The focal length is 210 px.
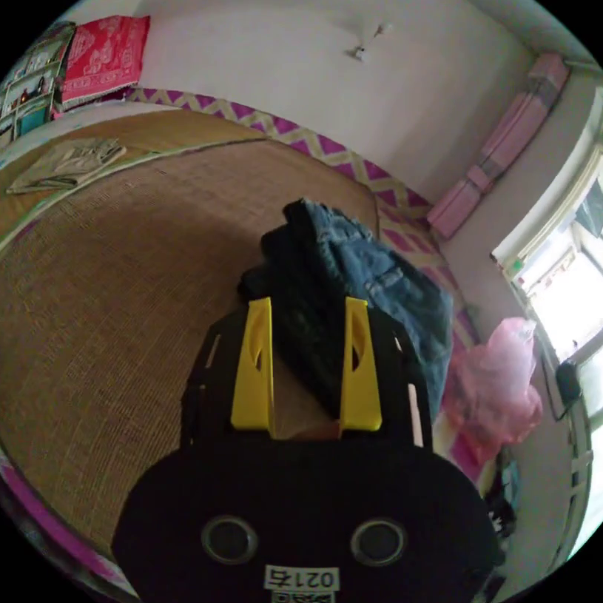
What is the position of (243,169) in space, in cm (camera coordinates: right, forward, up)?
(-29.1, 90.3, 66.0)

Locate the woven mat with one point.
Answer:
[101,294]

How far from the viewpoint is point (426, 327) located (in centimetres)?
39.5

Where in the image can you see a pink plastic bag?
(497, 383)

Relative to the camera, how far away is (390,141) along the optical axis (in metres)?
1.60

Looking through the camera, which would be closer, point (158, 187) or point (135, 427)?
point (135, 427)

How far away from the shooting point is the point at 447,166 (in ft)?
5.16

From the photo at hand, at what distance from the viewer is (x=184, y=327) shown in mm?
342

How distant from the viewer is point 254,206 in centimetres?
70.4

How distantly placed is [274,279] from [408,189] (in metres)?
2.18

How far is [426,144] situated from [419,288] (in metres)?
2.09

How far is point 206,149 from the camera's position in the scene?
35.57 inches

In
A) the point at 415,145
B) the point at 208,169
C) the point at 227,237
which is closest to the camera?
the point at 227,237

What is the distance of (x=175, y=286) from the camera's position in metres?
0.38

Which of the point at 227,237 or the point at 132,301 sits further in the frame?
the point at 227,237

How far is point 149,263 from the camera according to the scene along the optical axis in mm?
381

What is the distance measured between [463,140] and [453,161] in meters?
0.28

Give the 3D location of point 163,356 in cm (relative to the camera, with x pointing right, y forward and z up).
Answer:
(-22.6, 29.4, -9.1)

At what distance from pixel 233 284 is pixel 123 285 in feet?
0.78
